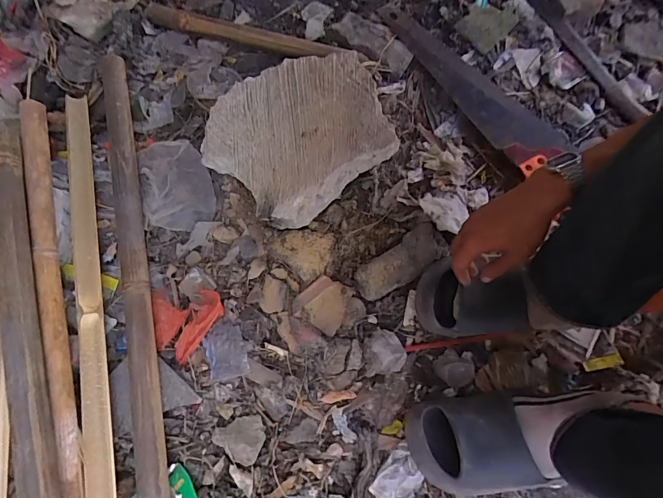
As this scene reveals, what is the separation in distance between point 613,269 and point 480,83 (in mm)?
447

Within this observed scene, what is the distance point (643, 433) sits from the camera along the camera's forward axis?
0.41m

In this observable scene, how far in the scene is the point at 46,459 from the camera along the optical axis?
1.519ft

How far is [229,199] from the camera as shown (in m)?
0.66

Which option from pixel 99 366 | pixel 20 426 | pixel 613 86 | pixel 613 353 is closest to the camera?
pixel 20 426

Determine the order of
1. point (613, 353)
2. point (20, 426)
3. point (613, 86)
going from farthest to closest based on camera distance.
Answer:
point (613, 86), point (613, 353), point (20, 426)

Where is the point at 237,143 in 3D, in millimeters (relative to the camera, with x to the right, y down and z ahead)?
(-151, -166, 616)

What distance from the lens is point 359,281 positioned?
24.66 inches

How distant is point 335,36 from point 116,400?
733mm

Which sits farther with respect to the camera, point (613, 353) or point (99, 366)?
point (613, 353)

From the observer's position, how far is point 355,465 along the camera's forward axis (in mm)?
582

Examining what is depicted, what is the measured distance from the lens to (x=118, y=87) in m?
0.65

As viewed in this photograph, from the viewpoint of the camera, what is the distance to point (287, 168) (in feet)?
2.01

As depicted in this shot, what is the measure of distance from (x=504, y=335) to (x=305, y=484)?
37.2cm

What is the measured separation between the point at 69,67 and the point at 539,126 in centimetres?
85.3

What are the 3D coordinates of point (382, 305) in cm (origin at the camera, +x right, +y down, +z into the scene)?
(7.7, 8.9, 63.5)

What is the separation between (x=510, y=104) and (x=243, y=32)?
50.0cm

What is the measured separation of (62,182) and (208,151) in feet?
0.86

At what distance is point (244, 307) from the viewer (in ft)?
2.05

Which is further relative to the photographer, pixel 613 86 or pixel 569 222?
pixel 613 86

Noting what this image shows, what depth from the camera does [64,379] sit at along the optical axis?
0.53 metres

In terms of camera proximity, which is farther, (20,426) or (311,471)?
(311,471)

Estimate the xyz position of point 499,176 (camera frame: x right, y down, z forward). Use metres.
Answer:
(0.287, -0.125, 0.720)
